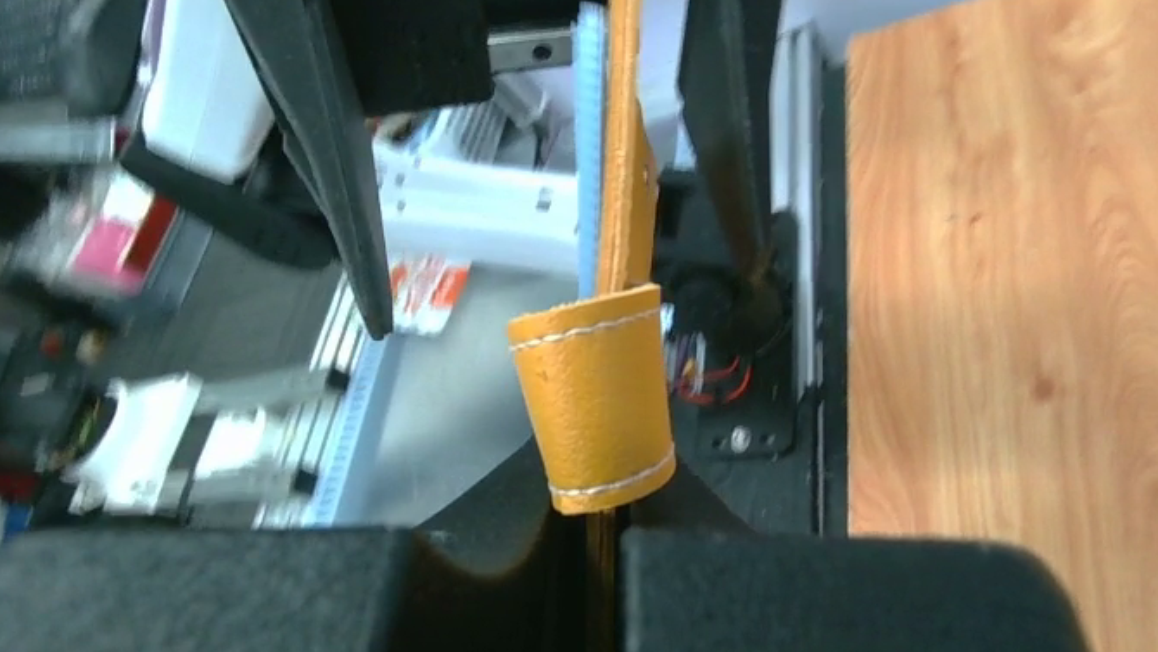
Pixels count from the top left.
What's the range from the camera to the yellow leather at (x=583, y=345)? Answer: ~81 mm
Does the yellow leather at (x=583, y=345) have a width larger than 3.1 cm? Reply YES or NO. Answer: NO
